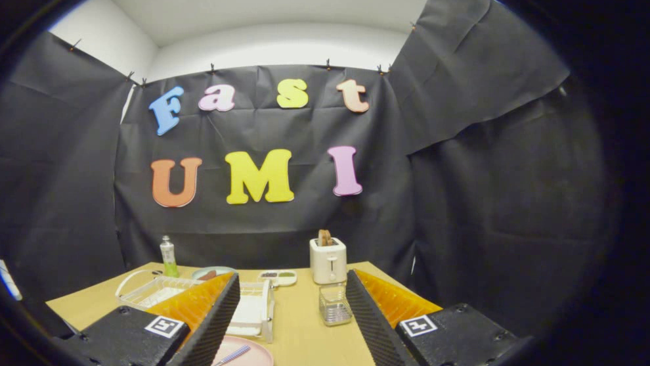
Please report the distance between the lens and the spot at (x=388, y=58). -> Roughly 1.44 m from the viewpoint.
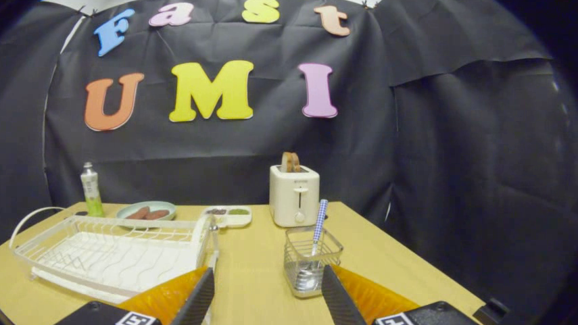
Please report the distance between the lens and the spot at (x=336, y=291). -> Roughly 0.10 m from the viewpoint.
